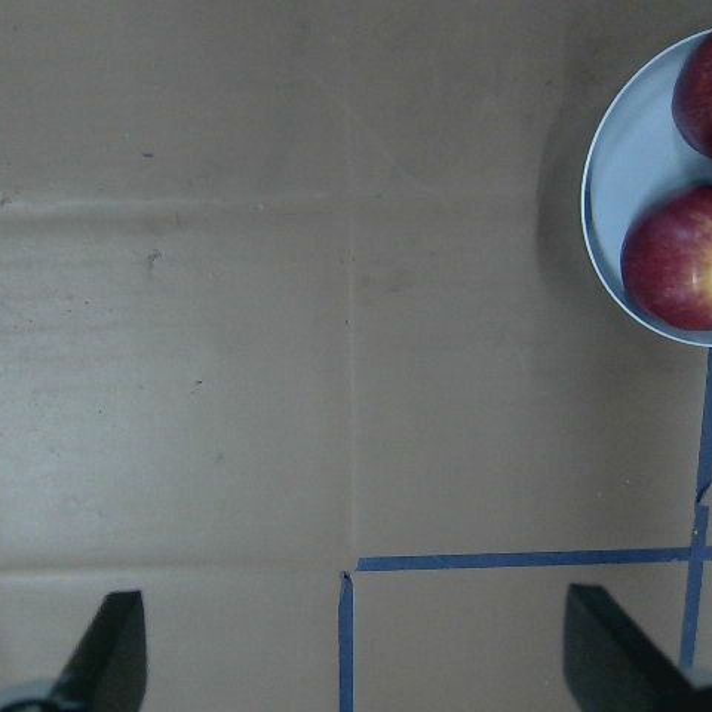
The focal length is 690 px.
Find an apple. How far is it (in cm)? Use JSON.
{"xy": [697, 252], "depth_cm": 35.5}
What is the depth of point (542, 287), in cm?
42.6
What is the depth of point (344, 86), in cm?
40.2
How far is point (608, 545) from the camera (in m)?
0.459
